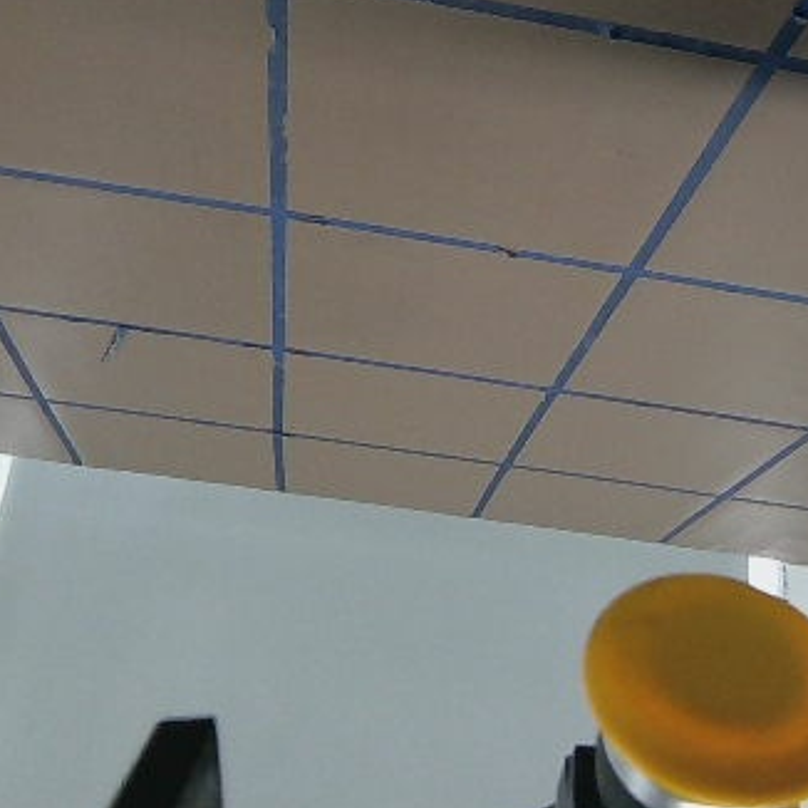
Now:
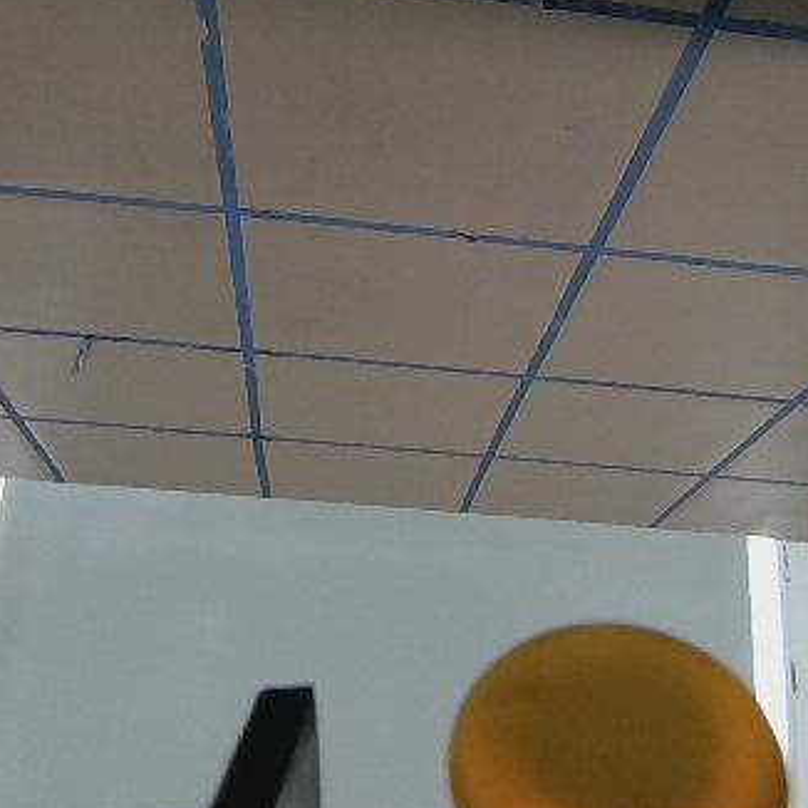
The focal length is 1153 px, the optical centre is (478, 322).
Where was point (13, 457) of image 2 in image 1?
[34, 438]
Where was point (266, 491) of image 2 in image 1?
[281, 486]
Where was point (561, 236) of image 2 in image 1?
[602, 257]
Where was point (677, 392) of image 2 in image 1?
[700, 414]
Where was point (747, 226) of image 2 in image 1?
[787, 258]
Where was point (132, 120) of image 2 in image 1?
[191, 120]
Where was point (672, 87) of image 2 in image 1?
[728, 121]
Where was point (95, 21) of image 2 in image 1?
[165, 23]
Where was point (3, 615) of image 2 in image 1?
[5, 591]
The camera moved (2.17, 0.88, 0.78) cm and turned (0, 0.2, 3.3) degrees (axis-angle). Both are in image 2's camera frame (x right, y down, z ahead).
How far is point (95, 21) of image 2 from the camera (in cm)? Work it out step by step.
In image 1: (165, 23)
Lens distortion: small
With the camera's turn undone = (165, 23) rotated by (0, -0.2, -3.3) degrees = (144, 41)
Parallax in x = 144 - 95 = 49 px
Pixels from centre = 144 - 478 = -334 px
Depth = (focal length · move right - pixels from centre · move ahead) / parallax = (1153 · 2.17 - (-334) · 0.78) / 49 = (2502.01 - (-260.52)) / 49 = 2762.53 / 49 = 56.4 cm
